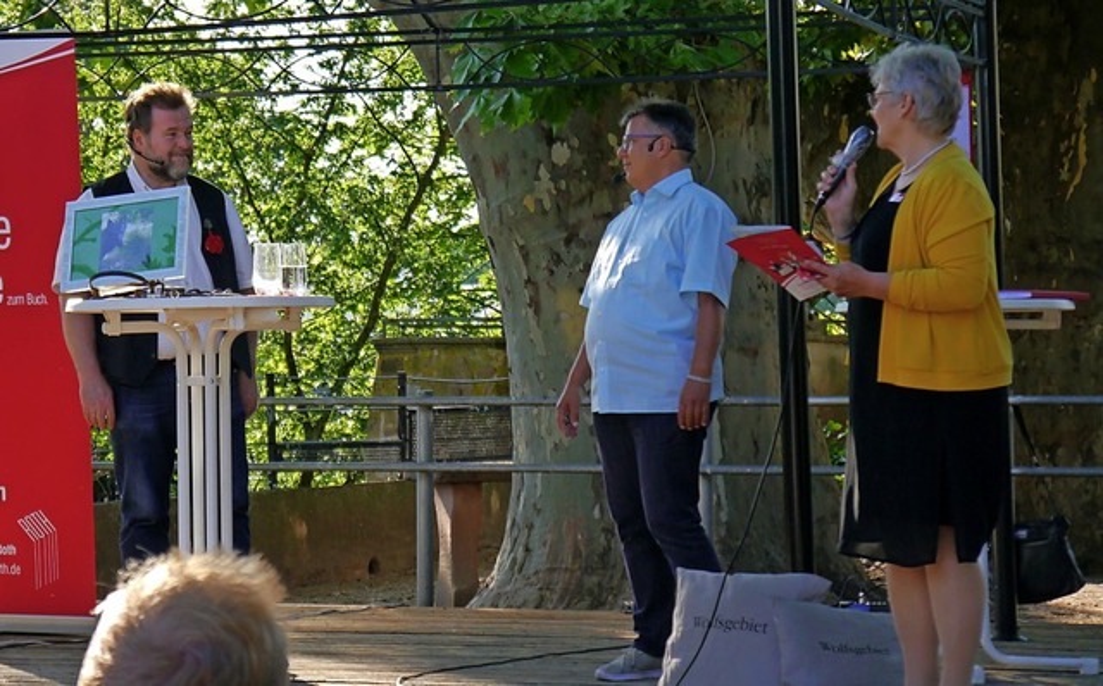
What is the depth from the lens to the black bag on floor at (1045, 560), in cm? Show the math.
Edges: (1051, 517), (1050, 601)
Real size parallel to the image plane: about 24.5 cm
Apparent size = sqrt((1051 - 1050)^2 + (601 - 517)^2) = 84 px
Focal length: about 2880 px
Distance = focal length * real size / apparent size = 2880 * 24.5 / 84 = 840.0 cm
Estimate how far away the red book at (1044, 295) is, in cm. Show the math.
Edges: (998, 293), (1090, 296)
Real size parallel to the image plane: about 25.5 cm
Apparent size = sqrt((1090 - 998)^2 + (296 - 293)^2) = 92 px
Distance = focal length * real size / apparent size = 2880 * 25.5 / 92 = 798.3 cm
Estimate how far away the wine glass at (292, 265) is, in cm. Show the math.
Edges: (293, 241), (295, 295)
Real size parallel to the image plane: about 14.3 cm
Apparent size = sqrt((295 - 293)^2 + (295 - 241)^2) = 54 px
Distance = focal length * real size / apparent size = 2880 * 14.3 / 54 = 762.7 cm
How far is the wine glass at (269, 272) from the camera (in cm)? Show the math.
Edges: (266, 242), (268, 295)
Real size parallel to the image plane: about 14.3 cm
Apparent size = sqrt((268 - 266)^2 + (295 - 242)^2) = 53 px
Distance = focal length * real size / apparent size = 2880 * 14.3 / 53 = 777.1 cm
